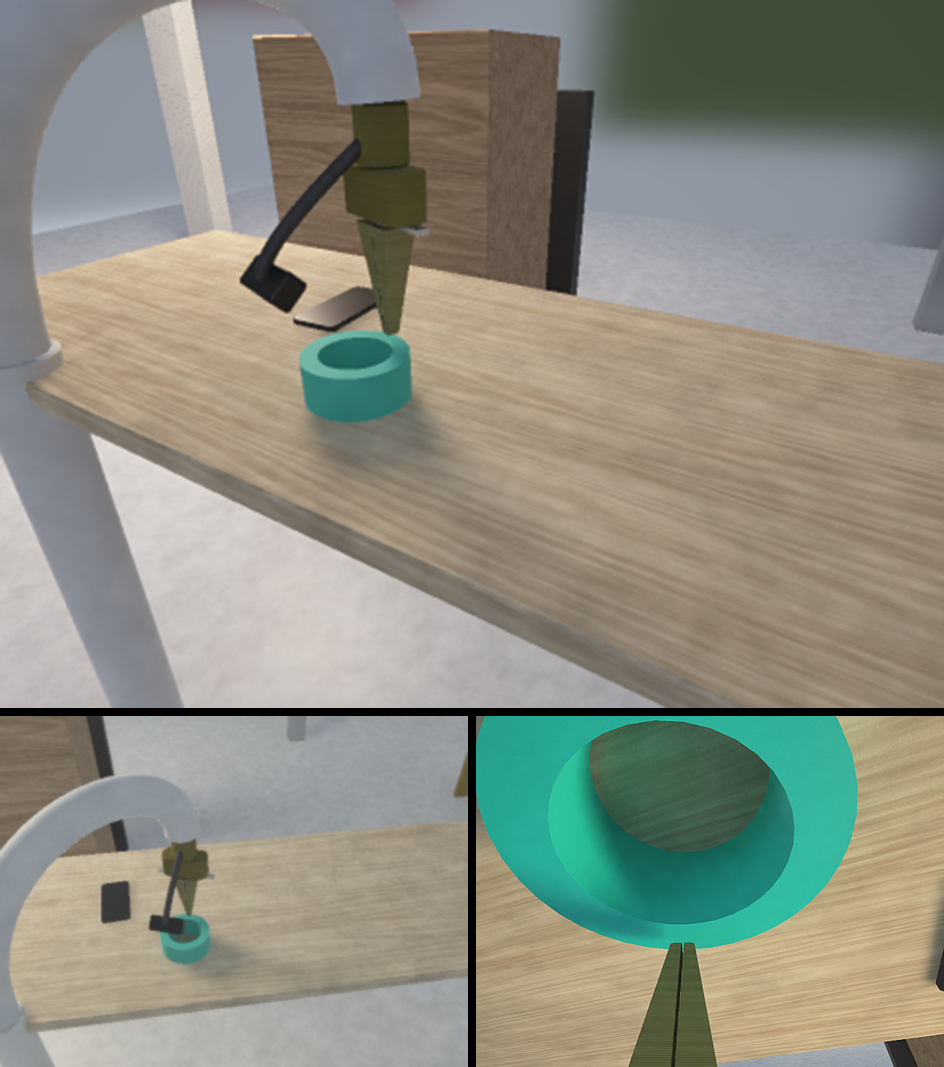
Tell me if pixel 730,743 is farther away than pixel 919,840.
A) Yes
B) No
B
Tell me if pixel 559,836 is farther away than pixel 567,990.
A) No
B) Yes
A
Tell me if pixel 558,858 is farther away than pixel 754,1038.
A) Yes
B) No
B
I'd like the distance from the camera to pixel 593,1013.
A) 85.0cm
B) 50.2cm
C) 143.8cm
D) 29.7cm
D
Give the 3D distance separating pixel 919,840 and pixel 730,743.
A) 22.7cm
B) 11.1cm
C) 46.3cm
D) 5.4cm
B
